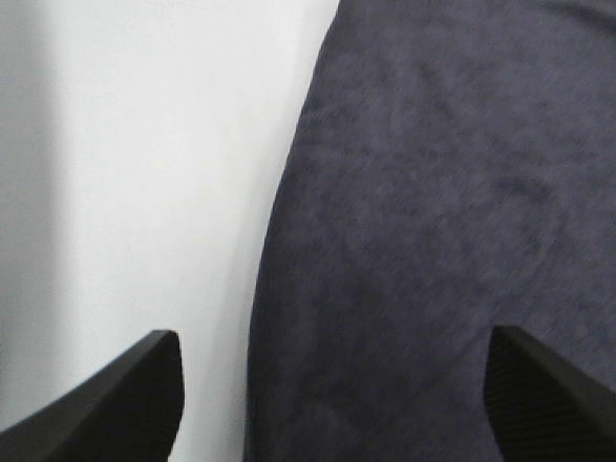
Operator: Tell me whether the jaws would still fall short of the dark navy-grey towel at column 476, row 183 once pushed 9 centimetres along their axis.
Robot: yes
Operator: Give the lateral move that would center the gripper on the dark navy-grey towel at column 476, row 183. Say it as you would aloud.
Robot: eight centimetres right
